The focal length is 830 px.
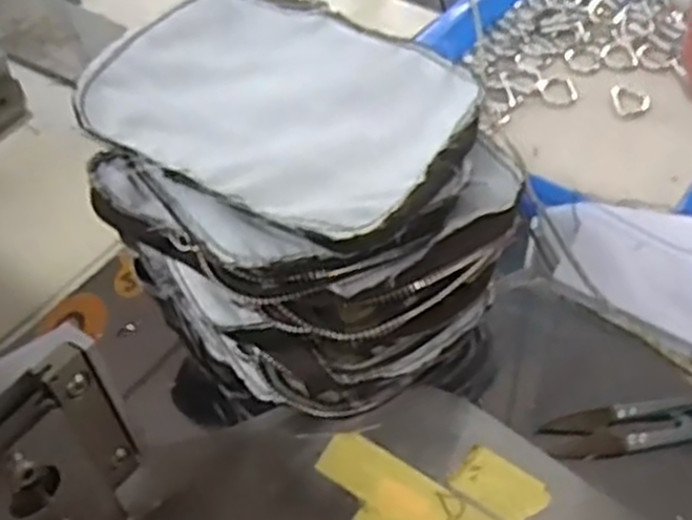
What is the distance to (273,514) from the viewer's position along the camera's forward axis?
346 mm

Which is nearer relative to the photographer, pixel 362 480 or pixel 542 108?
pixel 362 480

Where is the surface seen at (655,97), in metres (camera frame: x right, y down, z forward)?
(0.205, -0.108, 0.547)

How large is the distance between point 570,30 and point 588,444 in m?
0.344

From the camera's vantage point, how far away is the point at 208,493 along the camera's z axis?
354 millimetres

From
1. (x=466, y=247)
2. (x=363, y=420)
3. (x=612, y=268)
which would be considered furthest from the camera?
(x=612, y=268)

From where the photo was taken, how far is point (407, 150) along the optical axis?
325 millimetres

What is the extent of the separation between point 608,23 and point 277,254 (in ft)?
1.337

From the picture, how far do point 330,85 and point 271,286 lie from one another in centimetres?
9.0

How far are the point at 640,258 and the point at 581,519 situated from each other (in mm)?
144

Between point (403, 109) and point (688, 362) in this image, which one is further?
point (688, 362)

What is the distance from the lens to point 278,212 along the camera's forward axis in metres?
0.298

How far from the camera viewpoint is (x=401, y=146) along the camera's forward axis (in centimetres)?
32.8

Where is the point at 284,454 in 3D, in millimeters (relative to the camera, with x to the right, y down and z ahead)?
(-28, 87, 366)

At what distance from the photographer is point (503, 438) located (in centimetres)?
36.7

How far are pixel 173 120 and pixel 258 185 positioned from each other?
4.7 cm

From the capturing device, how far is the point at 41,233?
1.550 feet

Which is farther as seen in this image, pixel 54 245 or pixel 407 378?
pixel 54 245

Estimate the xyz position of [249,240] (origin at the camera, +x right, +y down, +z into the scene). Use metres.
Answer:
(-0.034, -0.007, 0.297)

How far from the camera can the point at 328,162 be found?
12.68 inches

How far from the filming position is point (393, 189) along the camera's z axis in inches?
12.07

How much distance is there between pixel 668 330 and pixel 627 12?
11.97 inches

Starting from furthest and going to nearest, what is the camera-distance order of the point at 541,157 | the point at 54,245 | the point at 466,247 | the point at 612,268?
the point at 541,157
the point at 54,245
the point at 612,268
the point at 466,247
